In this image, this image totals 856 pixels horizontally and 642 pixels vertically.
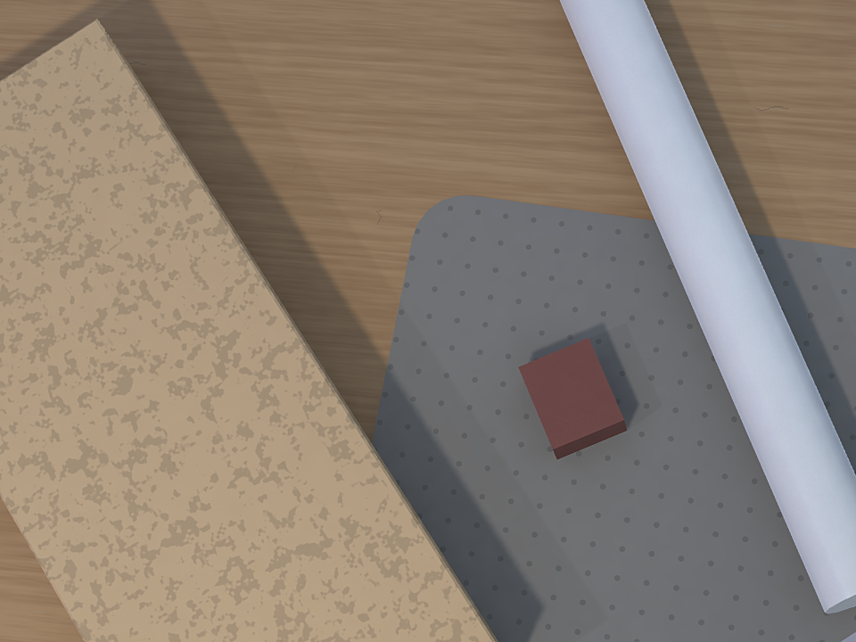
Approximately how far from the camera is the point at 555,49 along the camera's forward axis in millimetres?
794

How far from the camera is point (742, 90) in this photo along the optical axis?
30.75 inches

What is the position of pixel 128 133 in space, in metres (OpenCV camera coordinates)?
(-0.094, -0.059, 0.761)

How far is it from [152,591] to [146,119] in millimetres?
150

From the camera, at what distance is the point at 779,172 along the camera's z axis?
77.2 centimetres

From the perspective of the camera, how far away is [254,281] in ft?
2.436

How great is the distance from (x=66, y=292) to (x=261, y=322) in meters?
0.063

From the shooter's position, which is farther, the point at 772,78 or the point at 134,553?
the point at 772,78

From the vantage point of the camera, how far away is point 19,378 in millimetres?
745

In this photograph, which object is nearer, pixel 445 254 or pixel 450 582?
pixel 450 582

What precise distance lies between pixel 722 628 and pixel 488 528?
7.9 centimetres

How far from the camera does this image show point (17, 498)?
73.4 centimetres

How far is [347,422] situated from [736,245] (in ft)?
0.432

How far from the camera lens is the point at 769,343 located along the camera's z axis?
0.731 meters

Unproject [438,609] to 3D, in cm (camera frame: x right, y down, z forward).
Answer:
(0.3, 8.4, 70.7)

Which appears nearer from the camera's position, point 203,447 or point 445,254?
point 203,447

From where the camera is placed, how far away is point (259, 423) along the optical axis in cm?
73.0
